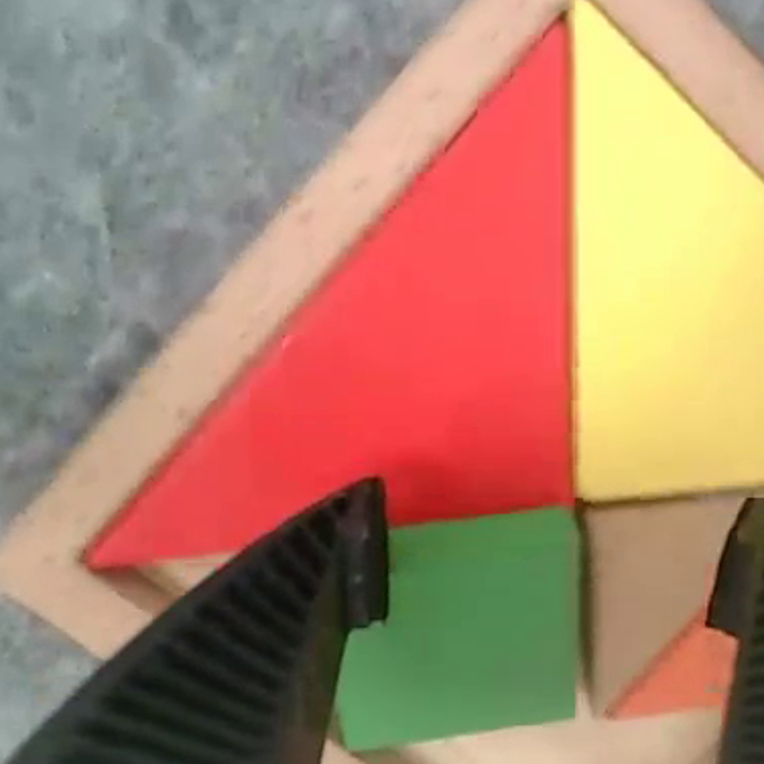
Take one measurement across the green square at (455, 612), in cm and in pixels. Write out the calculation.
Actual size ~ 3.3 cm
Edge pixels: (444, 523), (472, 733)
Size in the image = sqrt((472 - 444)**2 + (733 - 523)**2) = 212 px
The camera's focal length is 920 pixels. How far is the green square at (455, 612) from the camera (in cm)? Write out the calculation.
Depth = focal length * actual size / size in the image = 920 * 3.3 / 212 = 14.3 cm
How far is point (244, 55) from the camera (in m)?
0.128
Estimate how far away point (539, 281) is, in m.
0.131
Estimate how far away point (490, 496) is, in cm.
13.8
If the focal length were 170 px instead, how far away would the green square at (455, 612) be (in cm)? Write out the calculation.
Depth = focal length * actual size / size in the image = 170 * 3.3 / 212 = 2.6 cm
